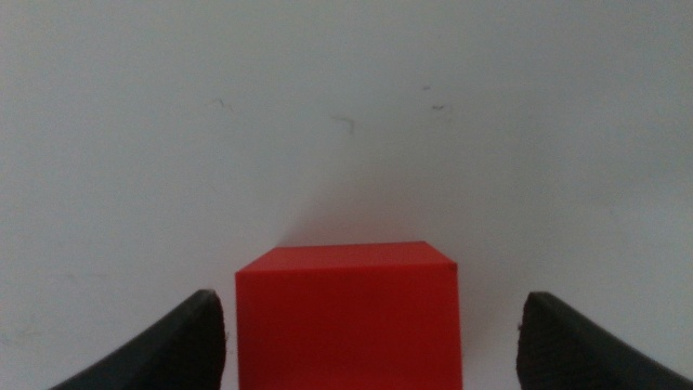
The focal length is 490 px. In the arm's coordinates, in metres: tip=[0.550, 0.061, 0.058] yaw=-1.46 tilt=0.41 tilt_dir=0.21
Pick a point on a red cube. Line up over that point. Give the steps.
Red cube: at (349, 314)
Where the gripper would land: (374, 325)
Offset right in the picture ~ -0.006 m
Offset up in the picture ~ 0.004 m
Picture right, in the arm's axes = (cos(yaw), sin(yaw)) = (cos(-1.46), sin(-1.46)) = (0.111, -0.994)
Picture up, in the arm's axes = (-sin(yaw), cos(yaw)) = (0.994, 0.111)
Move = offset right * picture right + offset up * picture up = -0.006 * (0.111, -0.994) + 0.004 * (0.994, 0.111) = (0.003, 0.006) m
New position = tip + move = (0.550, 0.061) + (0.003, 0.006) = (0.553, 0.067) m
Distance to move = sqrt(0.003**2 + 0.006**2) = 0.007 m
Lined up before the move (within 0.02 m)? 0.007 < 0.02, so yes
